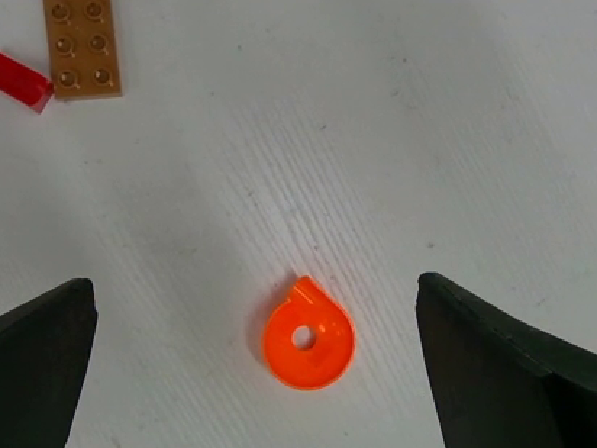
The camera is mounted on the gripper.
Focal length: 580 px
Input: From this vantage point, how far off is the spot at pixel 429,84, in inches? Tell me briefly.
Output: The camera is 12.4 inches from the spot at pixel 429,84.
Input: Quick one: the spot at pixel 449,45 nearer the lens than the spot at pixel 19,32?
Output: No.
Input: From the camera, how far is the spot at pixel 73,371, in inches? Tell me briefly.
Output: That's 5.2 inches.
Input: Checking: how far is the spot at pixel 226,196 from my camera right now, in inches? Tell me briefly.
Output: The spot at pixel 226,196 sits about 11.6 inches away.
